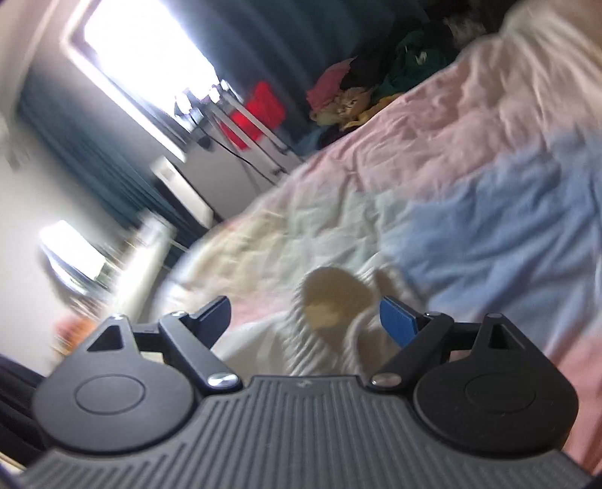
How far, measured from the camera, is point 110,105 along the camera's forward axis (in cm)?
146.2

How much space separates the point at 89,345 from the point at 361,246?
342mm

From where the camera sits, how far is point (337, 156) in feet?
1.782

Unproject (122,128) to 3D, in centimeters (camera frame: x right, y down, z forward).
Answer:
(-132.4, -79.2, 157.8)

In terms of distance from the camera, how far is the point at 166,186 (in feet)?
3.517

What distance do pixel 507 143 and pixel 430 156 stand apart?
123mm

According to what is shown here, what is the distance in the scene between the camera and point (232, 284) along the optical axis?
541mm

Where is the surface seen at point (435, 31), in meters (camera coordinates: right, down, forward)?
(0.579, -0.935, 0.902)

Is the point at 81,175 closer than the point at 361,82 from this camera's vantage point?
No

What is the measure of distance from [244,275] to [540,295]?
0.484 meters

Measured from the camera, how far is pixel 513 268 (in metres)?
0.198

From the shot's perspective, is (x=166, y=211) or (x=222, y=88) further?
(x=166, y=211)

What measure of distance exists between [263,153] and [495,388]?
3.917 feet

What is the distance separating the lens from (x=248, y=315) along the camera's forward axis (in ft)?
1.478

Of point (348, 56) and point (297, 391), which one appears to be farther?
point (348, 56)

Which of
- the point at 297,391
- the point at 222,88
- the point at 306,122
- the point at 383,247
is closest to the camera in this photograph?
the point at 297,391

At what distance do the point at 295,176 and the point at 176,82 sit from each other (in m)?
1.513

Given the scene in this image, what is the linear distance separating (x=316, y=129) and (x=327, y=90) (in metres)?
0.214

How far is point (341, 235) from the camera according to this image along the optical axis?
0.420 metres

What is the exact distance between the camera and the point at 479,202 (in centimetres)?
27.0

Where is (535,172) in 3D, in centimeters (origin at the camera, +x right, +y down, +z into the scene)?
(25.7, -7.3, 22.8)

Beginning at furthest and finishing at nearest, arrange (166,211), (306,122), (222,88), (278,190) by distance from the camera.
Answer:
(166,211)
(306,122)
(222,88)
(278,190)

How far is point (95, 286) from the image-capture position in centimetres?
145.5
